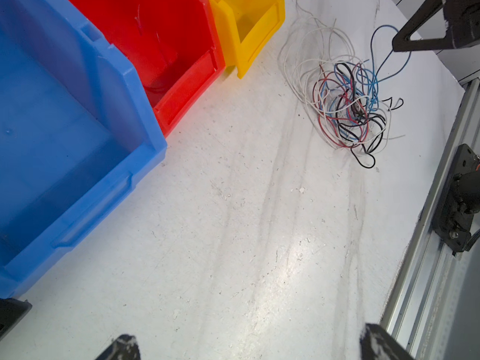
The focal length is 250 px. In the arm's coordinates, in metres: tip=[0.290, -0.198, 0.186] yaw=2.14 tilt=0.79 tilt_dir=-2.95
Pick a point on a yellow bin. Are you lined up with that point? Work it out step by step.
Yellow bin: at (245, 0)
Going straight down, the gripper lands at: (175, 298)
Offset right in the picture ~ 0.066 m
Offset up in the picture ~ 0.344 m
Picture right, in the arm's axes = (cos(yaw), sin(yaw)) = (cos(2.14), sin(2.14)) = (-0.539, 0.842)
Picture up, in the arm's axes = (-sin(yaw), cos(yaw)) = (-0.842, -0.539)
Move = offset right * picture right + offset up * picture up = 0.066 * (-0.539, 0.842) + 0.344 * (-0.842, -0.539) = (-0.325, -0.130) m
New position = tip + move = (0.290, -0.198) + (-0.325, -0.130) = (-0.035, -0.328) m
Length of the move = sqrt((-0.325)**2 + (-0.130)**2) = 0.350 m
Lined up (within 0.02 m)? 0.350 >= 0.02, so no
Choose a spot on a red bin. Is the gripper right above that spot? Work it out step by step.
Red bin: at (152, 16)
Going straight down, the gripper lands at: (175, 298)
Offset right in the picture ~ -0.045 m
Offset up in the picture ~ 0.277 m
Picture right, in the arm's axes = (cos(yaw), sin(yaw)) = (cos(2.14), sin(2.14)) = (-0.539, 0.842)
Picture up, in the arm's axes = (-sin(yaw), cos(yaw)) = (-0.842, -0.539)
Move = offset right * picture right + offset up * picture up = -0.045 * (-0.539, 0.842) + 0.277 * (-0.842, -0.539) = (-0.209, -0.187) m
New position = tip + move = (0.290, -0.198) + (-0.209, -0.187) = (0.081, -0.385) m
Length of the move = sqrt((-0.209)**2 + (-0.187)**2) = 0.280 m
Lined up (within 0.02 m)? 0.280 >= 0.02, so no
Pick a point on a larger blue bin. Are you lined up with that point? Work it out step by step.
Larger blue bin: at (16, 137)
Going straight down, the gripper lands at: (175, 298)
Offset right in the picture ~ -0.148 m
Offset up in the picture ~ 0.132 m
Picture right, in the arm's axes = (cos(yaw), sin(yaw)) = (cos(2.14), sin(2.14)) = (-0.539, 0.842)
Picture up, in the arm's axes = (-sin(yaw), cos(yaw)) = (-0.842, -0.539)
Move = offset right * picture right + offset up * picture up = -0.148 * (-0.539, 0.842) + 0.132 * (-0.842, -0.539) = (-0.031, -0.196) m
New position = tip + move = (0.290, -0.198) + (-0.031, -0.196) = (0.259, -0.394) m
Length of the move = sqrt((-0.031)**2 + (-0.196)**2) = 0.198 m
Lined up (within 0.02 m)? 0.198 >= 0.02, so no
